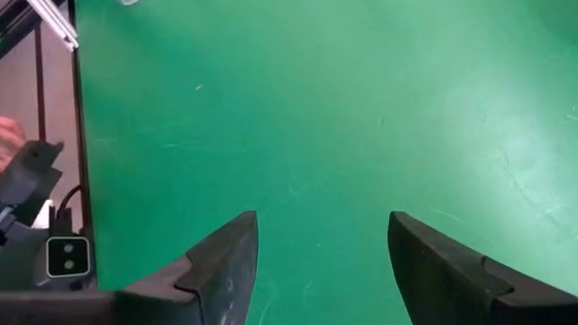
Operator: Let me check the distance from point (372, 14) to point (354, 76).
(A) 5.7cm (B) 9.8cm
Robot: A
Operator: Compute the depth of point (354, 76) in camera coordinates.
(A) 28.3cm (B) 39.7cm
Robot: A
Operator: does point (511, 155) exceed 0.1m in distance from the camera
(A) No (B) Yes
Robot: B
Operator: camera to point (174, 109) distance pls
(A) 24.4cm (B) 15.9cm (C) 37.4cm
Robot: C
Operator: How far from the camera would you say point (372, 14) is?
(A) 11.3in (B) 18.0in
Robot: A
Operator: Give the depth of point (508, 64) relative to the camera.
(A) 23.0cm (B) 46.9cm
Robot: A
